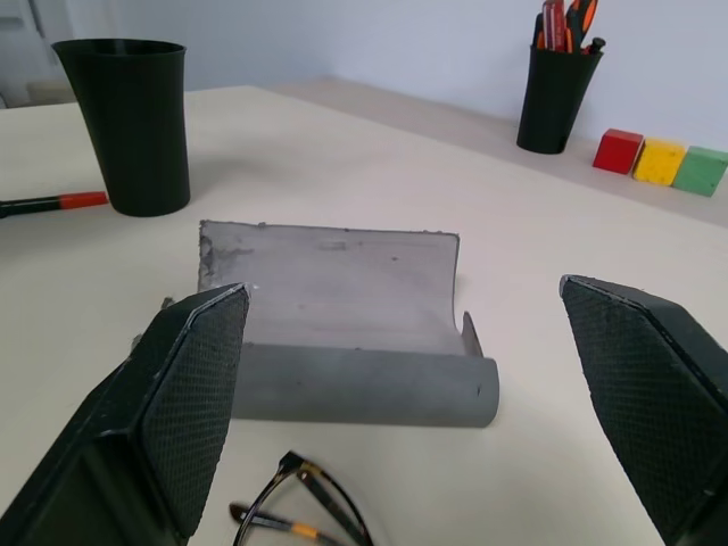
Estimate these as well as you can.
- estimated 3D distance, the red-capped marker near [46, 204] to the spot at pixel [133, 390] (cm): 36.3
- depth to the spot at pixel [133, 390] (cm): 6.0
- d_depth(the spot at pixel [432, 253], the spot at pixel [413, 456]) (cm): 7.1
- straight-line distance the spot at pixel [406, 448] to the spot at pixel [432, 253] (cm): 11.2
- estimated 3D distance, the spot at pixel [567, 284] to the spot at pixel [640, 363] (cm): 2.8
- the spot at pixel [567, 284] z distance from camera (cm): 9.8
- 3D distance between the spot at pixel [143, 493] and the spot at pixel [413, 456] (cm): 14.9
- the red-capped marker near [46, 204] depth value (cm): 34.6
